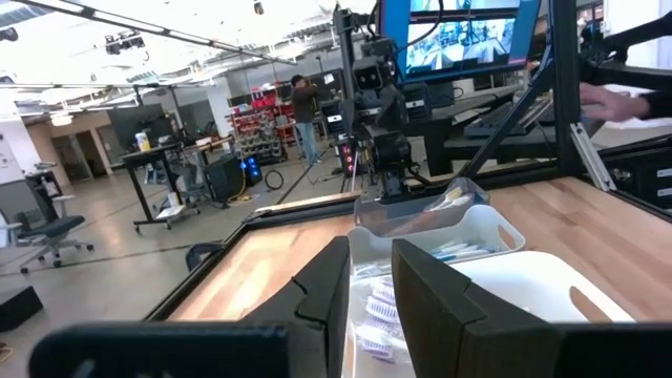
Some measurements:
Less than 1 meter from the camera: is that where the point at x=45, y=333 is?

No.

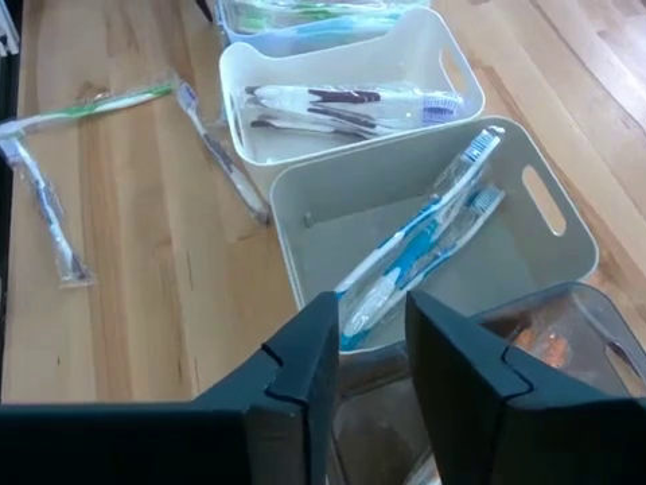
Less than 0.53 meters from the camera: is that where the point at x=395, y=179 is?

Yes.

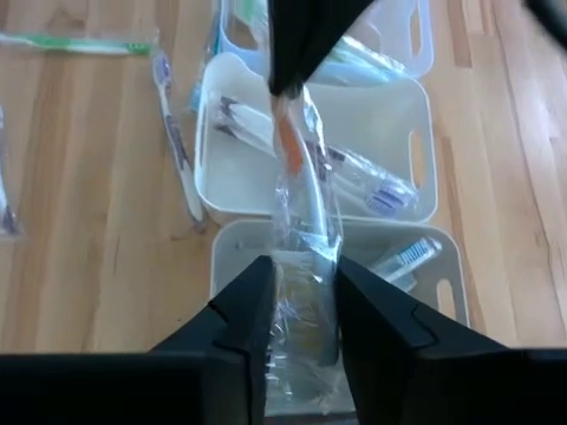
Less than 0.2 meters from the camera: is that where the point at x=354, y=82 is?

No.

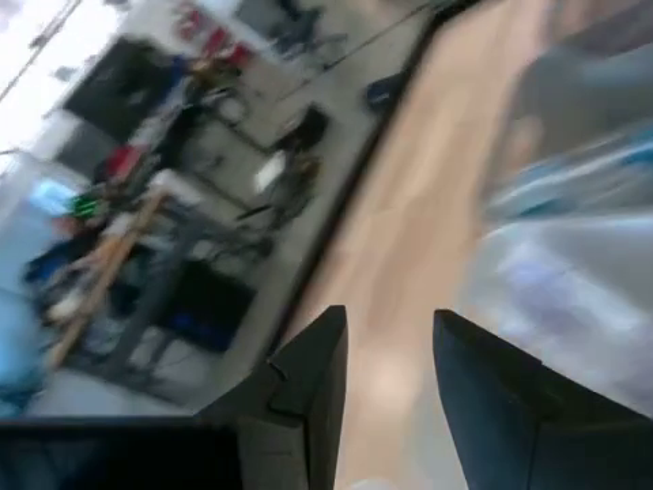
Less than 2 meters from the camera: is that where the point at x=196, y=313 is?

No.

